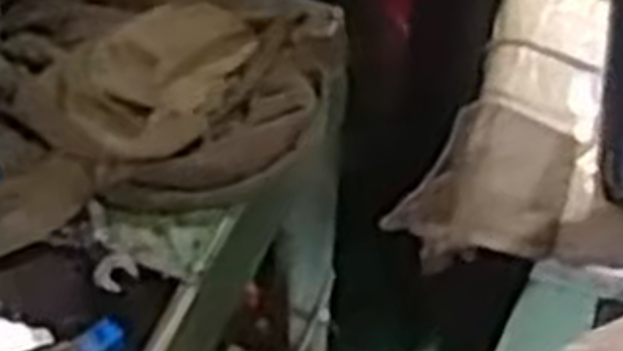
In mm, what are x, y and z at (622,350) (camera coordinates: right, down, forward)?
(112, 63, 543)

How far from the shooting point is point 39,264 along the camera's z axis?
0.67 metres

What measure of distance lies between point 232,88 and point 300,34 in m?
0.05

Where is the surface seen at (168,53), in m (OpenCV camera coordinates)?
(-0.063, -0.054, 0.646)

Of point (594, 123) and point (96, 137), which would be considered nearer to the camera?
point (96, 137)

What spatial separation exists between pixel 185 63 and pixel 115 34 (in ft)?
0.13

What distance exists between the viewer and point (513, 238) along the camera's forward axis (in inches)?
27.66

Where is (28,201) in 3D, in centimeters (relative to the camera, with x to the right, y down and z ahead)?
(-12.3, 1.2, 63.1)

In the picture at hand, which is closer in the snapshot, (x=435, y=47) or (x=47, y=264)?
(x=47, y=264)

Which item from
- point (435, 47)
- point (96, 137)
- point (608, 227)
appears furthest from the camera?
point (435, 47)

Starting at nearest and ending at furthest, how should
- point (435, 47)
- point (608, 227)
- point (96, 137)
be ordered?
point (96, 137)
point (608, 227)
point (435, 47)

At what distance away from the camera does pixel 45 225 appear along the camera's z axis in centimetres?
63.9

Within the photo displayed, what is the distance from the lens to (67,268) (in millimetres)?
672

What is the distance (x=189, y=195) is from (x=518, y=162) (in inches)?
6.50

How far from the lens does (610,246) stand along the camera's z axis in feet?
2.29

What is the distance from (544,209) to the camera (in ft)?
2.30

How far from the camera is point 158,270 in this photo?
0.63 meters

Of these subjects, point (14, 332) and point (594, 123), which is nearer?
point (14, 332)

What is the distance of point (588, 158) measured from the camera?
2.312ft

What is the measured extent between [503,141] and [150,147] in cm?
17.9

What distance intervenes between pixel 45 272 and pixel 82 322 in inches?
1.31

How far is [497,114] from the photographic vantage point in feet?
2.36

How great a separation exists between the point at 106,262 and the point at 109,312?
3.4 cm
